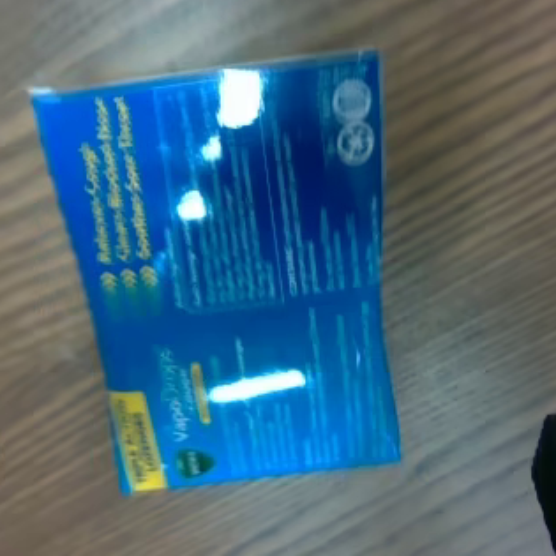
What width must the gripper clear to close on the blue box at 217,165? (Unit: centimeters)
Something like 7.2 centimeters.
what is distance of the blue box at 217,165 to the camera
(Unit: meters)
Close to 0.134 meters.
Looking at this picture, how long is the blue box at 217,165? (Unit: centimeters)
I'd put the blue box at 217,165 at 10.7 centimeters.
